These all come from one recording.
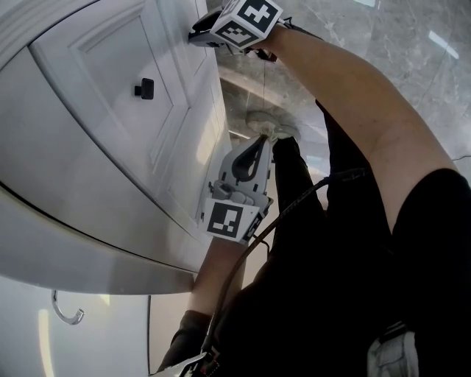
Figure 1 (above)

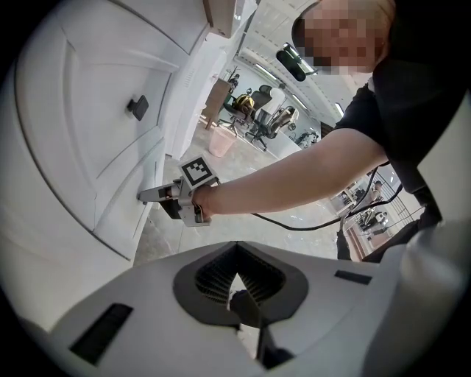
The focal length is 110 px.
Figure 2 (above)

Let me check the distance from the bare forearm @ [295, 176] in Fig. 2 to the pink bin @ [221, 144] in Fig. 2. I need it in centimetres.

109 cm

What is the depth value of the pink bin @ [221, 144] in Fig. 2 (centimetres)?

113 cm

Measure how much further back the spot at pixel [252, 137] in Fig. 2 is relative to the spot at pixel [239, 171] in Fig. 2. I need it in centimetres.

151 cm

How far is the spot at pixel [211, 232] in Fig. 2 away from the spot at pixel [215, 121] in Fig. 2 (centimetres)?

226 cm

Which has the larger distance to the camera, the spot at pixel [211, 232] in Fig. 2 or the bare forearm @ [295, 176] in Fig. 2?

The spot at pixel [211, 232] in Fig. 2

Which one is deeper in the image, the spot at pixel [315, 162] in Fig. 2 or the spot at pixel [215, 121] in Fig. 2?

The spot at pixel [215, 121] in Fig. 2

